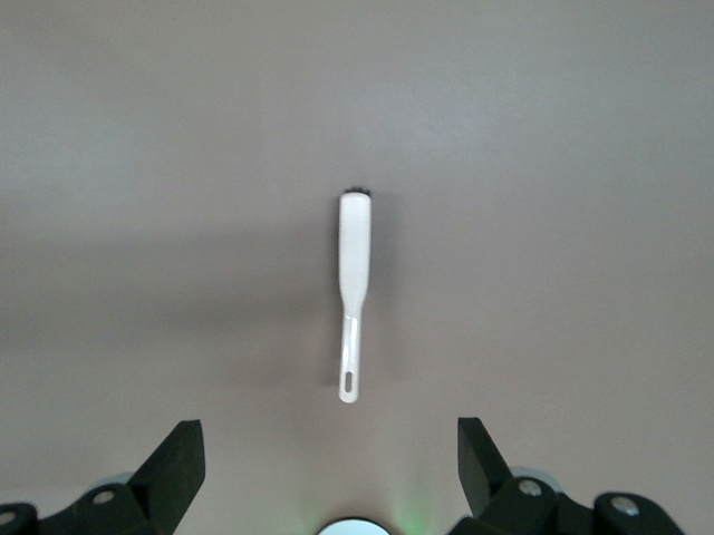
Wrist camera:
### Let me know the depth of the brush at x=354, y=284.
59.2 cm from the camera.

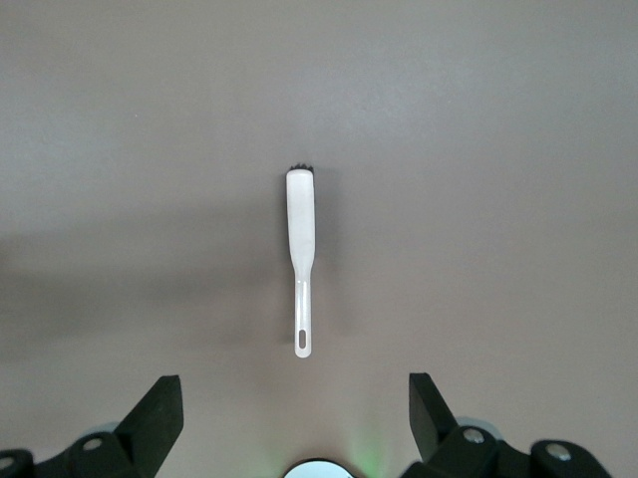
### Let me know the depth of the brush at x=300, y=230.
58.1 cm from the camera.

